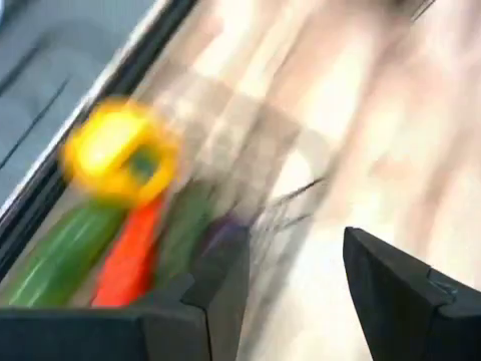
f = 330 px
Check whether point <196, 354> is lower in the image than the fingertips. Yes.
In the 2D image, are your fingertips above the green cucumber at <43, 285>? Yes.
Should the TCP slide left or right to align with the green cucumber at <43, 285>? Left.
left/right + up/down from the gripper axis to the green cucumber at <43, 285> Left 18.9 cm / down 10.7 cm.
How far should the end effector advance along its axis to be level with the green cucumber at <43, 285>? 11.4 cm.
